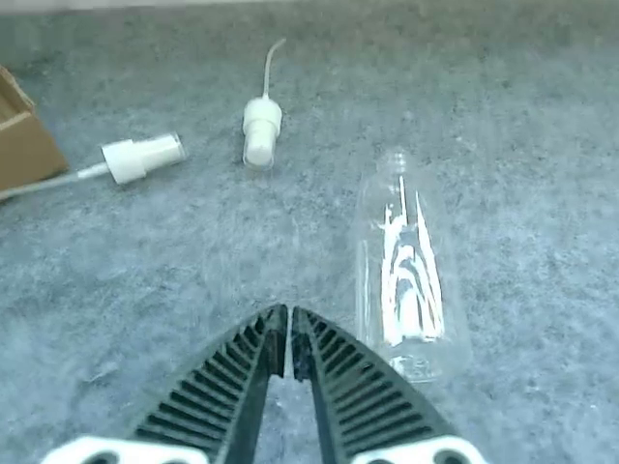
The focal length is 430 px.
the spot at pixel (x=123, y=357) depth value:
18.7cm.
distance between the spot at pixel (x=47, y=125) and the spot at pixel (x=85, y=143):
3.9cm.
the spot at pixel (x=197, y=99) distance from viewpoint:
29.8cm.
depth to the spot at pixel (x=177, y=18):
37.1cm.
